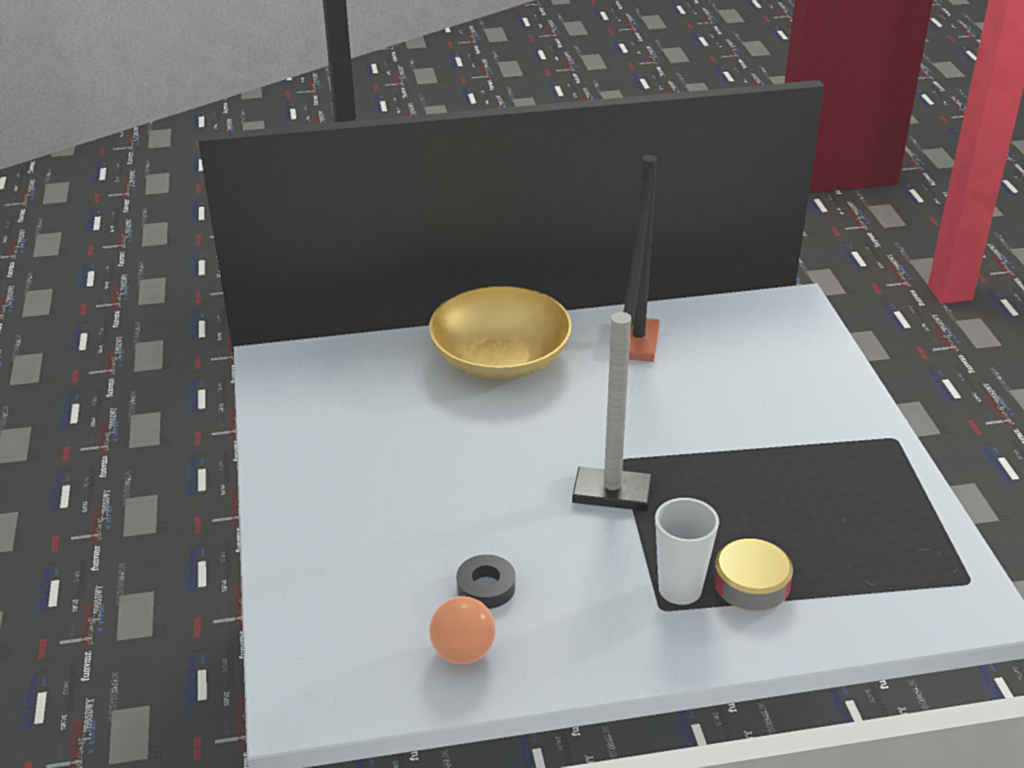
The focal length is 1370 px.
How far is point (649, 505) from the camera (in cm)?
164.0
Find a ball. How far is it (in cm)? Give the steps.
Position in the image: (462, 630)
Opposite edges: (462, 597), (462, 663)
Apparent size = 663 - 597 = 66 px
Real size ≈ 6.7 cm
Distance from the camera = focal length × real size / apparent size = 1370 × 6.7 / 66 = 139.1 cm
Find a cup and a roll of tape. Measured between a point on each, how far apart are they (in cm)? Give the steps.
Cup: at (684, 555), depth ≈ 145.5 cm
Roll of tape: at (491, 570), depth ≈ 154.1 cm
Difference in the image plane ≈ 20.9 cm
Depth difference = 154.1 - 145.5 = 8.6 cm
Total distance = √(difference in the image plane² + depth difference²) = √(20.9² + 8.6²) = 22.6 cm
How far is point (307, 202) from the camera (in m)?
1.903
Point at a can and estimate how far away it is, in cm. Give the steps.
Position in the image: (753, 574)
Opposite edges: (715, 568), (790, 581)
Apparent size = √((790 - 715)² + (581 - 568)²) = 76 px
Real size ≈ 8.2 cm
Distance from the camera = focal length × real size / apparent size = 1370 × 8.2 / 76 = 147.8 cm
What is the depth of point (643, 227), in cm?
169.7
